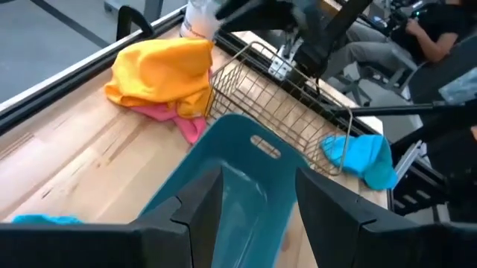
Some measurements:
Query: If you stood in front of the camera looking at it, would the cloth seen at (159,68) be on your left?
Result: no
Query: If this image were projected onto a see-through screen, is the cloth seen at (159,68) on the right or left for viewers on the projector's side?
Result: left
